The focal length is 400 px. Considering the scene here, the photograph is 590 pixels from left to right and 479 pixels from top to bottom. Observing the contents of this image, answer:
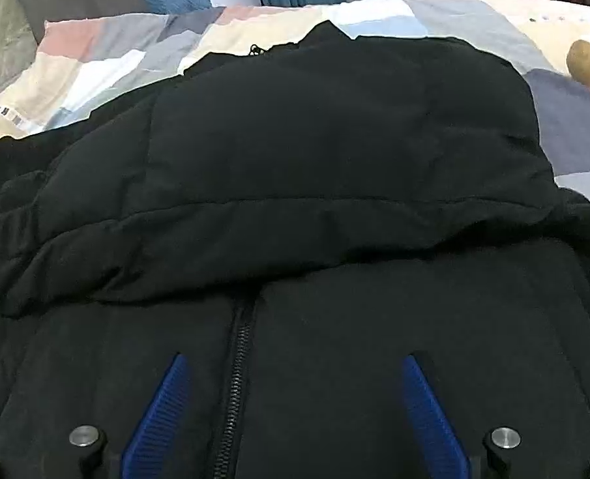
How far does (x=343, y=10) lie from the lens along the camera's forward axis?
0.683 meters

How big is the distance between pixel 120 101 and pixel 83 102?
0.897 feet

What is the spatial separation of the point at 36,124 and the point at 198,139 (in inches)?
23.63

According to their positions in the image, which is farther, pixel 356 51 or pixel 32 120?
pixel 32 120

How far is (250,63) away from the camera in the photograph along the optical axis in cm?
27.2

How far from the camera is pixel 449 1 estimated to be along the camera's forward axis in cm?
65.1

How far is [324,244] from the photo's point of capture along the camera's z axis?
22.8 centimetres

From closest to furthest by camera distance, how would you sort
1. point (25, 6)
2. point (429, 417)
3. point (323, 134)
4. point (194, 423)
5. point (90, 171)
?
point (429, 417), point (194, 423), point (323, 134), point (90, 171), point (25, 6)

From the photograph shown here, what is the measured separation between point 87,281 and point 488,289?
0.253 m

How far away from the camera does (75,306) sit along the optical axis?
259 mm

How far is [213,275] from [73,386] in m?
0.113

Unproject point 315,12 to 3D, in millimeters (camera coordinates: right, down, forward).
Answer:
(41, -448, 704)

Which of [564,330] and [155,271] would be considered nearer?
[564,330]

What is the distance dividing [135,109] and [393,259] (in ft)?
0.727

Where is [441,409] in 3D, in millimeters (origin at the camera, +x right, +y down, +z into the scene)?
(35, 40, 85)

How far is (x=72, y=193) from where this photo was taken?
0.253 m

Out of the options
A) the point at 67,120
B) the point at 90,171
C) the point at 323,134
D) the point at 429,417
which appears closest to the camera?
the point at 429,417

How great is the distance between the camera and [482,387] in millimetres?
161

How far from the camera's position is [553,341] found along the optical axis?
0.564 ft

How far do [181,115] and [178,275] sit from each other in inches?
4.26

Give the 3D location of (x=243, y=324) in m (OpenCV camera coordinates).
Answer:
(-0.029, 0.047, 0.219)

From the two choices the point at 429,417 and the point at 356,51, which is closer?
the point at 429,417

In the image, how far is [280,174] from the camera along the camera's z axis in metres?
0.226
